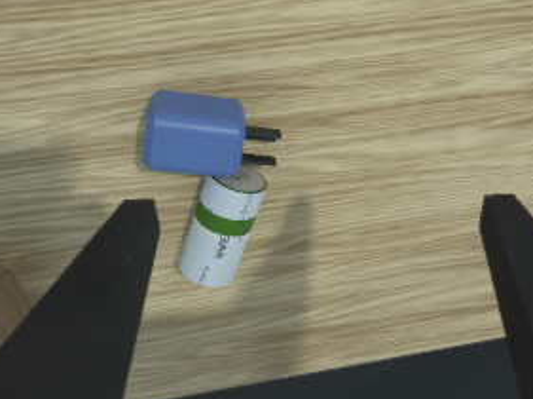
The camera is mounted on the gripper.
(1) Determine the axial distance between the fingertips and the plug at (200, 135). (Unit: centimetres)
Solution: 9.2 centimetres
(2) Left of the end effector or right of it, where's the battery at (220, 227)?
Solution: left
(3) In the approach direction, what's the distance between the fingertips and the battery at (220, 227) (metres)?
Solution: 0.089 metres
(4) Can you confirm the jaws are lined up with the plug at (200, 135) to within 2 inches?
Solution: no
